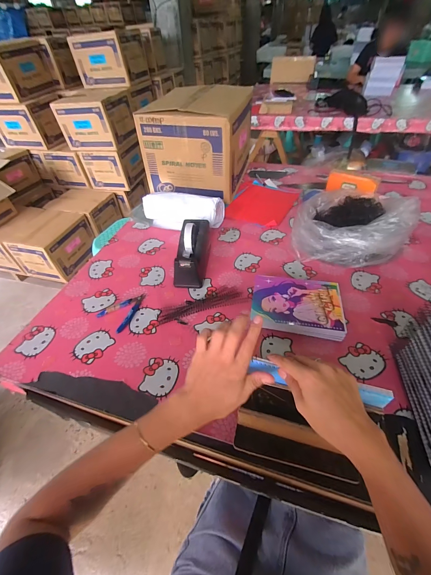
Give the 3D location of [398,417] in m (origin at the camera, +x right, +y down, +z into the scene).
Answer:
(0.323, 0.229, 0.464)

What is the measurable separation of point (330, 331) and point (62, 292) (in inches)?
27.05

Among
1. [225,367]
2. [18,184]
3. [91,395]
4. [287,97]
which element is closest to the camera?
[225,367]

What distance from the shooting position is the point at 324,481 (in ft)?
1.343

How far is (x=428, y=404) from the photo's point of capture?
431mm

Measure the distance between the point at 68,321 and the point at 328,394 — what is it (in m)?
0.606

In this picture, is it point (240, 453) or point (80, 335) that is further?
point (80, 335)

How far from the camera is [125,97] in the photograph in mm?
2046

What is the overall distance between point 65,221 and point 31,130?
0.937 meters

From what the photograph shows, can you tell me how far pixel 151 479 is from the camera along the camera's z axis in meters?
1.147

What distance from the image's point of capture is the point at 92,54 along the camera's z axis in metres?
2.078

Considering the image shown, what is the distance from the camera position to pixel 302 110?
2016 mm

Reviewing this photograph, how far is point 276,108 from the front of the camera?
196.1cm

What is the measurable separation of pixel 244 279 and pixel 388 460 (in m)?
0.500

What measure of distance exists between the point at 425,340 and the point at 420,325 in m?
0.027

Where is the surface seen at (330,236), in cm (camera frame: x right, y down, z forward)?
(30.0, -13.4, 68.7)

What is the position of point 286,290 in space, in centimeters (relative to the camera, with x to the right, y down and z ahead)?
(17.1, 0.8, 63.3)

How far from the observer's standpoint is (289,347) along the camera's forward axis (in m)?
0.575

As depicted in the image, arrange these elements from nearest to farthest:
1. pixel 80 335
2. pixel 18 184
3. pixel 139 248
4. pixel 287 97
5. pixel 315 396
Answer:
1. pixel 315 396
2. pixel 80 335
3. pixel 139 248
4. pixel 287 97
5. pixel 18 184

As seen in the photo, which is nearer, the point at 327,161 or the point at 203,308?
the point at 203,308

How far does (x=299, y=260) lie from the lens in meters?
0.764

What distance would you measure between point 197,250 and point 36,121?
232.8cm

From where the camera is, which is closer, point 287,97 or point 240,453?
point 240,453
